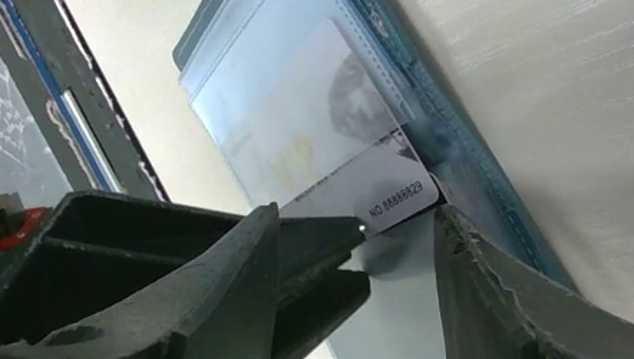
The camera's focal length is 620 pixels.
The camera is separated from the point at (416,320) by 6.9 in.
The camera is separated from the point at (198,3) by 8.4 in.
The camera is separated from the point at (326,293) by 7.0 in.
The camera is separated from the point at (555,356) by 2.4 in.
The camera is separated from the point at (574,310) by 3.3 in.
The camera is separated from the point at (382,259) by 7.0 in.
